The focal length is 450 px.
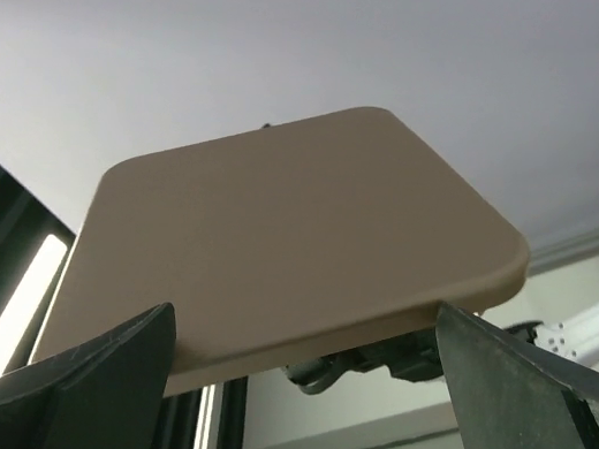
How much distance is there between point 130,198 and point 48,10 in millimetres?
418

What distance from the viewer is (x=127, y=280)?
0.185m

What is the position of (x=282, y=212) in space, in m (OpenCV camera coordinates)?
(-0.008, -0.005, 0.207)

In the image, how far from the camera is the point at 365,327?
149mm

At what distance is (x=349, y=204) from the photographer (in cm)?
20.3

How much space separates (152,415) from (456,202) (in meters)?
0.140

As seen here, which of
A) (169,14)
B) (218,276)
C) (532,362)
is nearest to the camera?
(532,362)

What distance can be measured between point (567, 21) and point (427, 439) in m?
3.175

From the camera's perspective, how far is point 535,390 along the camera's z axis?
83 mm

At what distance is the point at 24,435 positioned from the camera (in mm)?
69

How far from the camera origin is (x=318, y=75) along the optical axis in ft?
1.911

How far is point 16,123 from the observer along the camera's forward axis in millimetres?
632

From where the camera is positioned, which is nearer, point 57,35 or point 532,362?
point 532,362

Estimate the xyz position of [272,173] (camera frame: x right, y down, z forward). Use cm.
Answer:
(-1.4, -2.7, 24.0)

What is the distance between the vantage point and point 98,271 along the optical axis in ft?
0.636

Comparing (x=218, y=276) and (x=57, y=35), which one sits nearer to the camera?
(x=218, y=276)

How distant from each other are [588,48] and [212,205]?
0.567 m

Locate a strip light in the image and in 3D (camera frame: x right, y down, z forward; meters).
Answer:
[13,311], at (-1.051, 0.320, 1.656)
